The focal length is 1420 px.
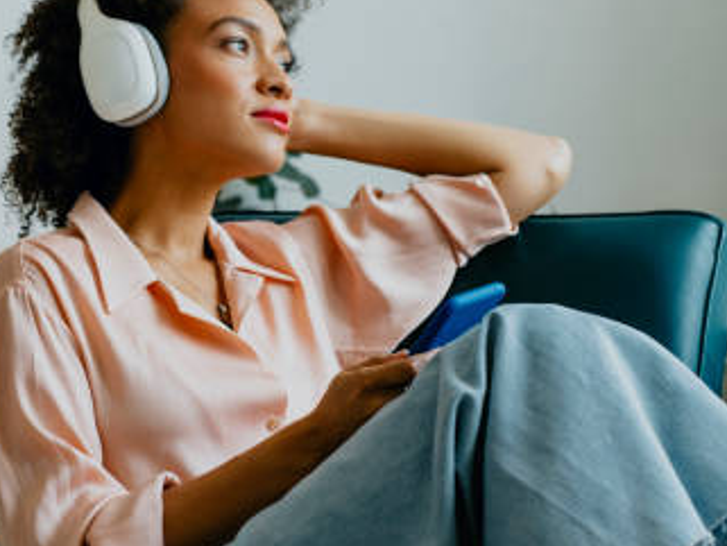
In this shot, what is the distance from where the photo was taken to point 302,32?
2.28 m

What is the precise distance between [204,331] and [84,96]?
0.30m

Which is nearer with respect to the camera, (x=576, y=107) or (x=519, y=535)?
(x=519, y=535)

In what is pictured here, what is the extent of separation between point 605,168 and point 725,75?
28 centimetres

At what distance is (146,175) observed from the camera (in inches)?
57.8

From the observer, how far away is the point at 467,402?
1.02 metres

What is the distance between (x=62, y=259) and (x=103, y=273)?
41 millimetres

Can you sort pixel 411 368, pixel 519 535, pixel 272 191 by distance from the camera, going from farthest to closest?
pixel 272 191, pixel 411 368, pixel 519 535

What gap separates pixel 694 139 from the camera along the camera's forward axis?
250 centimetres

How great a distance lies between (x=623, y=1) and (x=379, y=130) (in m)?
0.93

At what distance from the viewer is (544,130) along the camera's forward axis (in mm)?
2420

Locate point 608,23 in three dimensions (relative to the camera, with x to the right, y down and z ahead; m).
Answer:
(0.42, -0.43, 2.43)

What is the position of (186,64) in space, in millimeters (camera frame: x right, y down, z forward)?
(-177, -208, 1407)

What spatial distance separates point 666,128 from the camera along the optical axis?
8.16 ft

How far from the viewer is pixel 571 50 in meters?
2.42

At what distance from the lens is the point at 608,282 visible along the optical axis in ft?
5.11

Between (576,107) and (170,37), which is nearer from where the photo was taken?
(170,37)

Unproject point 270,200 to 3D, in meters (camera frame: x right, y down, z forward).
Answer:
(-0.14, -0.11, 2.16)

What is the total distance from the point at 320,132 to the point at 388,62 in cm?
70

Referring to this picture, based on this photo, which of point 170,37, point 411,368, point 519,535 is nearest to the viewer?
point 519,535

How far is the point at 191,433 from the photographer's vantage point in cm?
133

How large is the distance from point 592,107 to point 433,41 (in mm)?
310

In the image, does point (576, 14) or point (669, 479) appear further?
point (576, 14)
